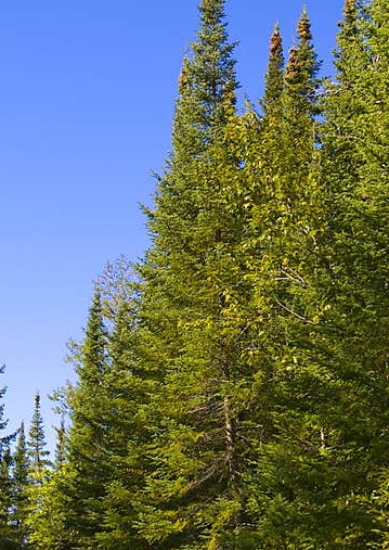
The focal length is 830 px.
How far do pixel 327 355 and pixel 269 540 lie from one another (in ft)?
11.0

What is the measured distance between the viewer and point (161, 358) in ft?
78.7

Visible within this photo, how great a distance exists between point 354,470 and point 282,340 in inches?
221

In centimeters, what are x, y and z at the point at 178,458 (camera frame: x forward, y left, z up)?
(1965, 39, -443)

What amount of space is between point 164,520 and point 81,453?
10.3 metres

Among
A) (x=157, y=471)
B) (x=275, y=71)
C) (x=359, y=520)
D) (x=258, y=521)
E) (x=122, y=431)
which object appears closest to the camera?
(x=359, y=520)

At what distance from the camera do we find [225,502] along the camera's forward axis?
17581 millimetres

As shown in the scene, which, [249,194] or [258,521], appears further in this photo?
[249,194]

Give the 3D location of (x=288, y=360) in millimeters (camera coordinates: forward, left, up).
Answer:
(14739, -1675, -1539)

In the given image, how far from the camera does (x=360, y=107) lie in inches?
738

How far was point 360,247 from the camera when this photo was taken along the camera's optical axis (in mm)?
13875

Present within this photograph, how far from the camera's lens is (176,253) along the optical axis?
2366 centimetres

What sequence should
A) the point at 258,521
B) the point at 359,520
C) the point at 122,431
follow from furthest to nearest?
1. the point at 122,431
2. the point at 258,521
3. the point at 359,520

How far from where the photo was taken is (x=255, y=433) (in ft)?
63.5

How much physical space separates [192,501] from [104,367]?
16.6m

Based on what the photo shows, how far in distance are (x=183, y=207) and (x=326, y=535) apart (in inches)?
570

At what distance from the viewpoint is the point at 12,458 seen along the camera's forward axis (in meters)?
29.0

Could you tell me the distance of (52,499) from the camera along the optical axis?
3688cm

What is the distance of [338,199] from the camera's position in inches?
606

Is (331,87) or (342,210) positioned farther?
(331,87)

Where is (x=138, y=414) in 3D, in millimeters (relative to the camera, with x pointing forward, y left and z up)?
(23673, 1632, -4057)

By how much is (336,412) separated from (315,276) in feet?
10.6

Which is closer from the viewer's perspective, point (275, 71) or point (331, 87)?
point (331, 87)
